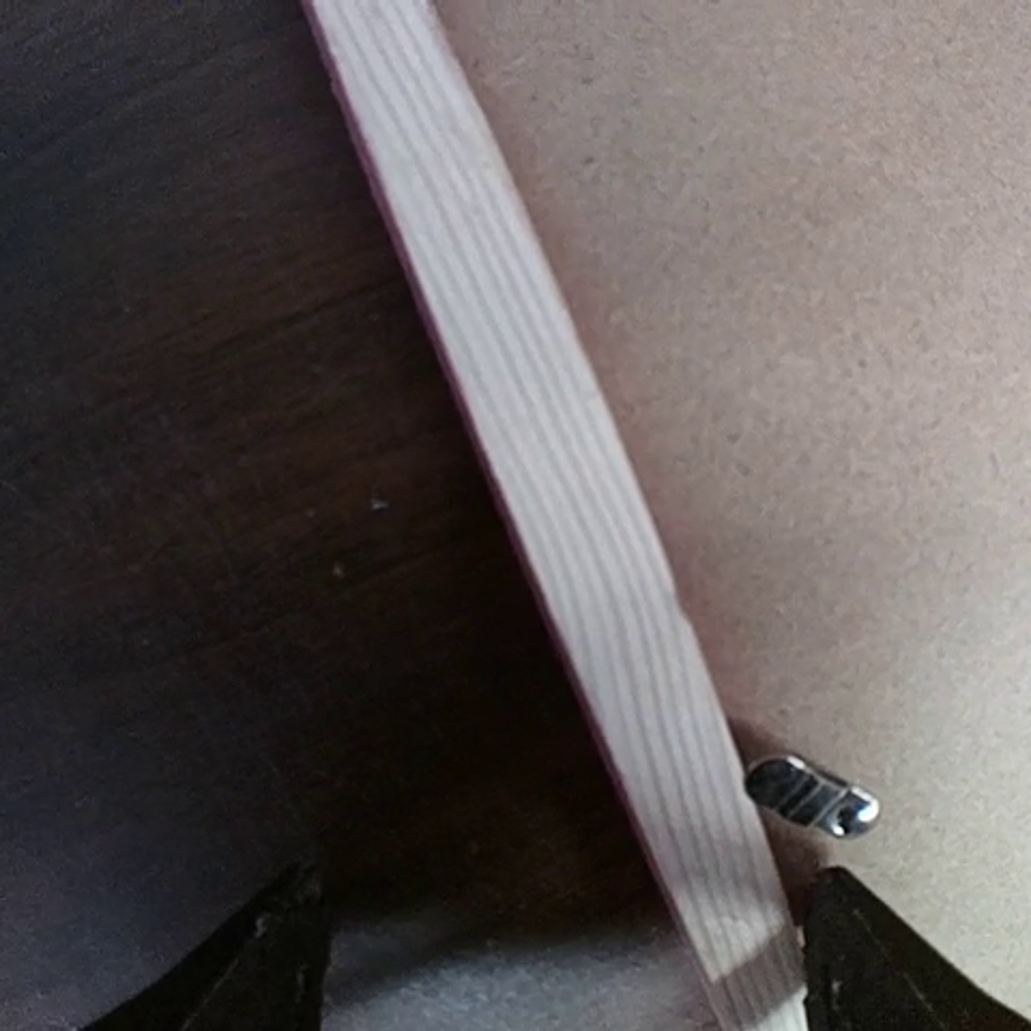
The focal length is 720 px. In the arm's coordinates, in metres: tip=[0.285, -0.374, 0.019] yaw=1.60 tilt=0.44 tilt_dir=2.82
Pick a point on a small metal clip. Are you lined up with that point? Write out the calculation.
Small metal clip: at (810, 795)
Going straight down, the gripper lands at: (558, 885)
Error right in the image ≈ 0.035 m
Error up in the image ≈ 0.015 m
Image right, in the arm's axes = (cos(yaw), sin(yaw)) = (cos(1.60), sin(1.60)) = (-0.029, 1.000)
Image up, in the arm's axes = (-sin(yaw), cos(yaw)) = (-1.000, -0.029)
Move = error right * image right + error up * image up = 0.035 * (-0.029, 1.000) + 0.015 * (-1.000, -0.029) = (-0.016, 0.035) m
Goal = tip + move = (0.285, -0.374) + (-0.016, 0.035) = (0.269, -0.339) m
Length of the move = sqrt((-0.016)^2 + 0.035^2) = 0.038 m
Lined up (within 0.02 m)? 0.038 >= 0.02, so no
